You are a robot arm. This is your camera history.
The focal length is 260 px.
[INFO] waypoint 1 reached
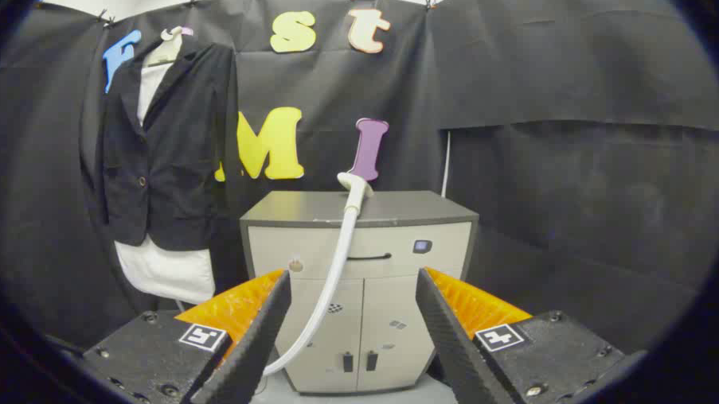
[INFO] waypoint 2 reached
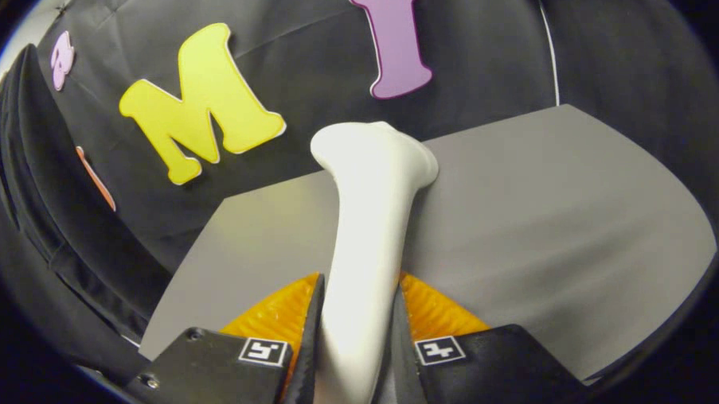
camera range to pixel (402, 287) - 4.9 in
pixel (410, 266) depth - 5.8 in
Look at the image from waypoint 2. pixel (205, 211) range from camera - 24.3 in
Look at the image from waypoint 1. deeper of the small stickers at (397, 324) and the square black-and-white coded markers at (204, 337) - the small stickers
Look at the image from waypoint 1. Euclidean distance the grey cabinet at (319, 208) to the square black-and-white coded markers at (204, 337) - 21.0 in
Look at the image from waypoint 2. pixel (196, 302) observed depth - 7.3 in
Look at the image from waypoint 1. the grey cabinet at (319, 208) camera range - 23.5 in
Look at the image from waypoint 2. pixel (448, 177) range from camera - 7.5 in
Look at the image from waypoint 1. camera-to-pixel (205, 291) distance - 20.3 in
